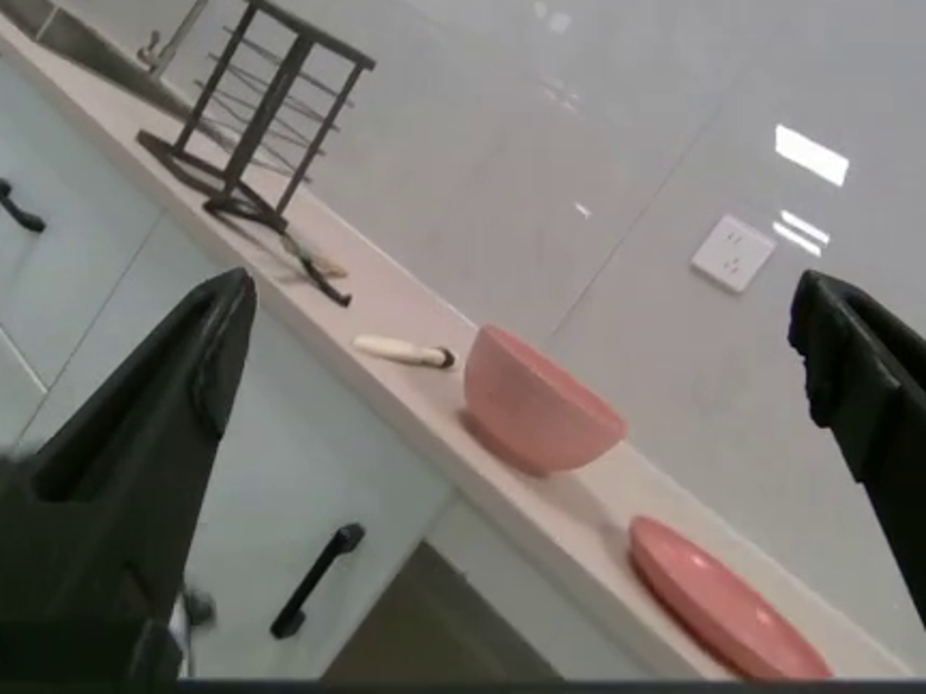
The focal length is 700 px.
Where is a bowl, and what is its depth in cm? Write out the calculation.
Pixel: (541, 423)
Opposite edges: (466, 368), (595, 457)
Size in the image = sqrt((595 - 466)**2 + (457 - 368)**2) = 157 px
Real size ~ 11.9 cm
Depth = focal length * real size / size in the image = 700 * 11.9 / 157 = 53.1 cm
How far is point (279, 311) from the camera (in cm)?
56.1
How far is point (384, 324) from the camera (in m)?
0.693
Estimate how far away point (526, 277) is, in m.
1.145
